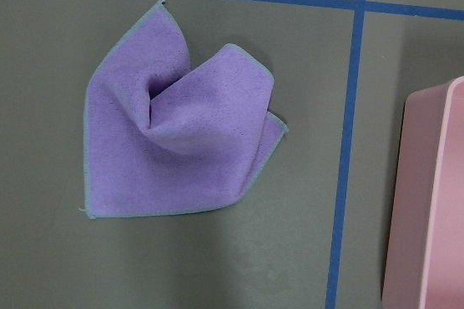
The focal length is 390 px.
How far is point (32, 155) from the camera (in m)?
0.383
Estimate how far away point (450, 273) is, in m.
0.388
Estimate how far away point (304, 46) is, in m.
0.384
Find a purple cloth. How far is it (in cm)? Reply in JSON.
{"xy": [179, 140], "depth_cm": 32.9}
